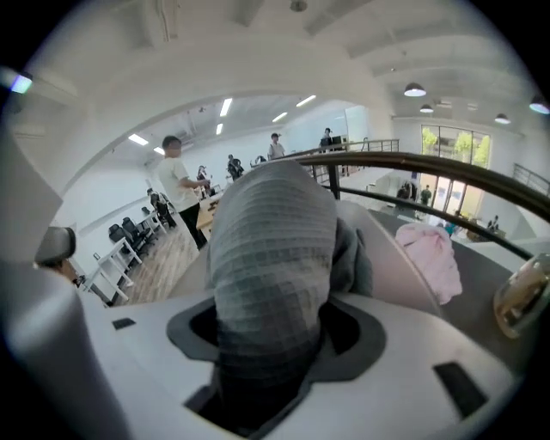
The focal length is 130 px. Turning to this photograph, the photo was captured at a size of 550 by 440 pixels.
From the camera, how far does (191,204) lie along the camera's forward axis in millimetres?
1407

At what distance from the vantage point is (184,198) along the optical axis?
4.379 feet

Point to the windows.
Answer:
(447,142)

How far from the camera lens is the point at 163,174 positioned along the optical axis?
1.12m

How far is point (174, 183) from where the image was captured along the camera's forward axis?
1.22 metres

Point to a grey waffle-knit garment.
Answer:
[275, 250]

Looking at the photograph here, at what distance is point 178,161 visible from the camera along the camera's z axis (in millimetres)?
1182

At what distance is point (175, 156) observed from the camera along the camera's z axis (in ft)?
3.95
